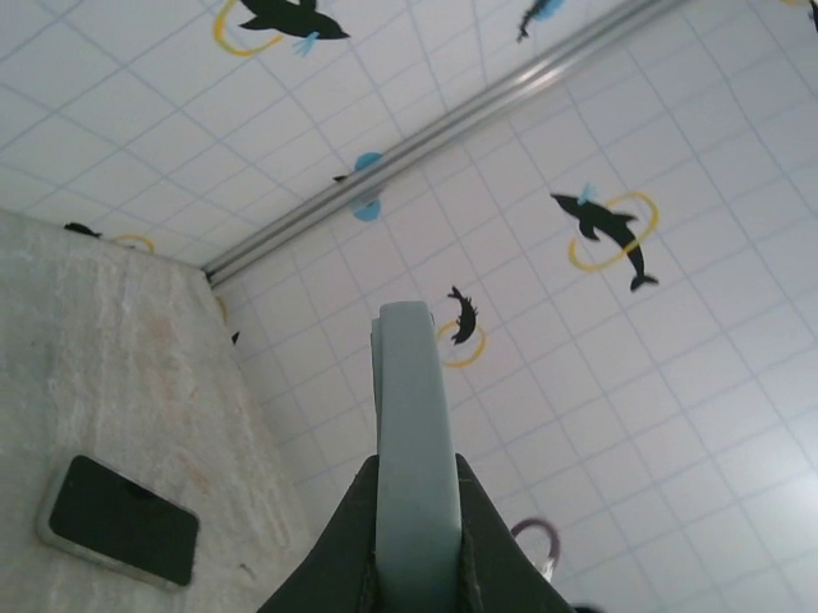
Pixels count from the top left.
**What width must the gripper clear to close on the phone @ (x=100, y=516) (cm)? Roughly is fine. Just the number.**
7

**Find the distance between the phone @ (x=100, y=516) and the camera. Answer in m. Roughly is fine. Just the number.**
0.40

